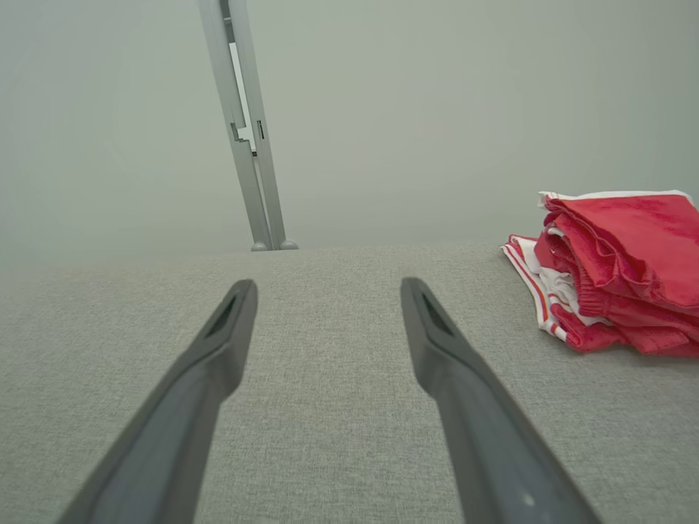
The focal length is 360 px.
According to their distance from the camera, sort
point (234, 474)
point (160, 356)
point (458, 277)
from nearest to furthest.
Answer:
point (234, 474) → point (160, 356) → point (458, 277)

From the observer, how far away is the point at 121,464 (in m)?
0.055

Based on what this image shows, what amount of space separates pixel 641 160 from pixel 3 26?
1.238m

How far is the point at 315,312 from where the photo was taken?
1.101 feet

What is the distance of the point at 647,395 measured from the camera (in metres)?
0.244

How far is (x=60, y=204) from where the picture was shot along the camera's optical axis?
0.760 m

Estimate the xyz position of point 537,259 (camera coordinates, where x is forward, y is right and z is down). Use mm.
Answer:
(372, 185, -2)

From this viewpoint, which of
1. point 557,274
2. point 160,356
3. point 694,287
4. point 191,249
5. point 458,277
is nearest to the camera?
point 694,287

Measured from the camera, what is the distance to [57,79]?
0.638 metres

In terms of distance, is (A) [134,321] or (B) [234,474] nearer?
(B) [234,474]

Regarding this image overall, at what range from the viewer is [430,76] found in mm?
641

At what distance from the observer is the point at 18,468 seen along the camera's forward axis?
0.210m

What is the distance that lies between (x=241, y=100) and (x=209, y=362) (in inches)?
27.55

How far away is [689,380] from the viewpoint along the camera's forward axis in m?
0.253

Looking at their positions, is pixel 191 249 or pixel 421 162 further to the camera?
pixel 191 249

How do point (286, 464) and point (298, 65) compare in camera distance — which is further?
point (298, 65)

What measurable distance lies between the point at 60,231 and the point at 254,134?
1.789ft

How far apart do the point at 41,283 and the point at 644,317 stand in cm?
63.8

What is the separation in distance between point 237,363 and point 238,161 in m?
0.703

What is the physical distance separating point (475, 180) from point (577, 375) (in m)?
0.532

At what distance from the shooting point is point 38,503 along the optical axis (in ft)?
0.630

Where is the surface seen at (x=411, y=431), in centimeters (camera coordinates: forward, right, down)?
(22.7, 3.8, 10.6)

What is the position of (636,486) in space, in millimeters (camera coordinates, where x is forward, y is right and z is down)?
(196, 151, 118)
